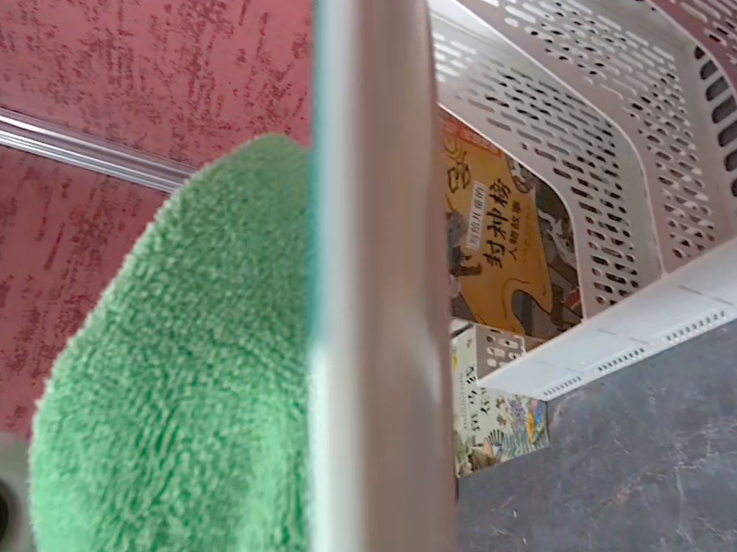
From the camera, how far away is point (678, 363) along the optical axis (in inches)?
18.15

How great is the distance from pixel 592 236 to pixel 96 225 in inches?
26.23

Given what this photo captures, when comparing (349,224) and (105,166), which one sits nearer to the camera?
(349,224)

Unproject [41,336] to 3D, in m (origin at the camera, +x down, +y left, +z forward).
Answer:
(0.072, 0.409, 0.784)

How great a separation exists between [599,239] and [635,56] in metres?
0.148

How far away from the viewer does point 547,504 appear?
1.869ft

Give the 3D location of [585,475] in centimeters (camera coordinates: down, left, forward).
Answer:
(17.4, -20.4, 53.1)

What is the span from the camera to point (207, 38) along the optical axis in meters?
0.632

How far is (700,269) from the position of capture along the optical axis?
14.33 inches

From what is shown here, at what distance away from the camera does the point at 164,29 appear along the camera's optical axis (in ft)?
2.057

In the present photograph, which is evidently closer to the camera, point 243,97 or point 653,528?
point 653,528

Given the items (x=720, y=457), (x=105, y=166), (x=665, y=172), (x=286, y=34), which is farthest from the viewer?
(x=105, y=166)

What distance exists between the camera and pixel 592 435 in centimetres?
53.6

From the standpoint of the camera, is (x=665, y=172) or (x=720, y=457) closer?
(x=720, y=457)

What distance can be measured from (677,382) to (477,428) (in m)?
0.302

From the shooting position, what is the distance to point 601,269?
481 millimetres

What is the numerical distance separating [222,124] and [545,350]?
50.4 cm

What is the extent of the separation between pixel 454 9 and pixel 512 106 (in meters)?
0.094

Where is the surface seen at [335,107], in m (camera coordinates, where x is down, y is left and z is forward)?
(-0.015, 0.003, 0.057)

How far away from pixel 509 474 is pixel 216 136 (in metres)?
0.546

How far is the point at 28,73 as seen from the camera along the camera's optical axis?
733mm

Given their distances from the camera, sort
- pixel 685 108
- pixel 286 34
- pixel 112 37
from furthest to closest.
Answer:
pixel 112 37 > pixel 286 34 > pixel 685 108

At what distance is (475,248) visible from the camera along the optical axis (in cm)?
48.4
